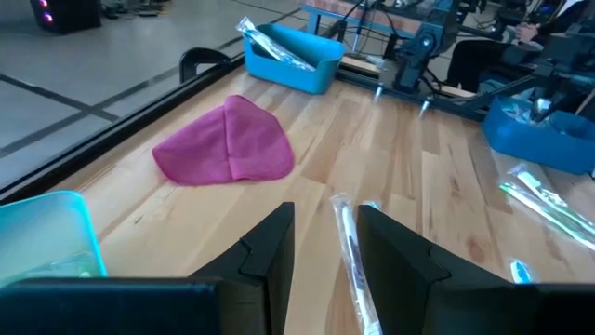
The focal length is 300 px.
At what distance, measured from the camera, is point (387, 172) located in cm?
45.5

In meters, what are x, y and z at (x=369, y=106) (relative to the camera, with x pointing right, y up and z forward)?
(0.146, 0.132, 0.627)

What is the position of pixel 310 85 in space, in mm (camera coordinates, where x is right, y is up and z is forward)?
(23, 171, 606)

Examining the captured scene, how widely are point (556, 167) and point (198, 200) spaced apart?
2.070 feet

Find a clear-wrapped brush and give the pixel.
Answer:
(351, 251)

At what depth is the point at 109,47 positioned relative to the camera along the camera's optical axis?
2.777 meters

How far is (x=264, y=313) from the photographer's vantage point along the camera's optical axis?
0.190 feet

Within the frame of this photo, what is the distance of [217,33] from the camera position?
11.801 feet

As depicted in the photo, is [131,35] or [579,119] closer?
[579,119]

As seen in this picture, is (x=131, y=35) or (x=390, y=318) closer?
(x=390, y=318)

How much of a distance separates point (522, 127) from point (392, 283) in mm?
590

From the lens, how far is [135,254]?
28.2cm

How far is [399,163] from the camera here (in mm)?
481

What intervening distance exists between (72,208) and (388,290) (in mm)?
269

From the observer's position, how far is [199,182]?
368 millimetres

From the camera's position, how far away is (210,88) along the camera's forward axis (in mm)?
567

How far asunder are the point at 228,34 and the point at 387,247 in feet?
13.085
